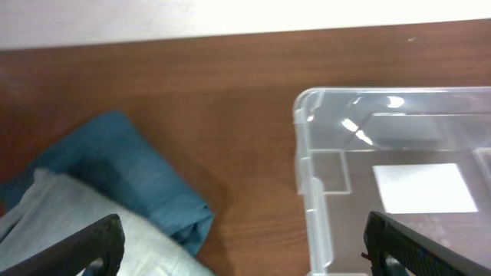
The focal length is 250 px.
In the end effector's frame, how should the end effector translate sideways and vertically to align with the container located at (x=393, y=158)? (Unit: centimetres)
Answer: right: 22.7 centimeters, then down: 12.3 centimeters
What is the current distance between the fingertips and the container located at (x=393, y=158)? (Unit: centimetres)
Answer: 36.6 centimeters
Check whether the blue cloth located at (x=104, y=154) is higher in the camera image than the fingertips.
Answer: yes
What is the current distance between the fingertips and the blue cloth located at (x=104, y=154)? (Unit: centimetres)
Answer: 31.7 centimeters
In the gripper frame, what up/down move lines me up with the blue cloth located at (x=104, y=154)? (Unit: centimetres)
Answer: down: 9.9 centimeters
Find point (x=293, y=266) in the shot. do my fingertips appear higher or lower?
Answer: higher
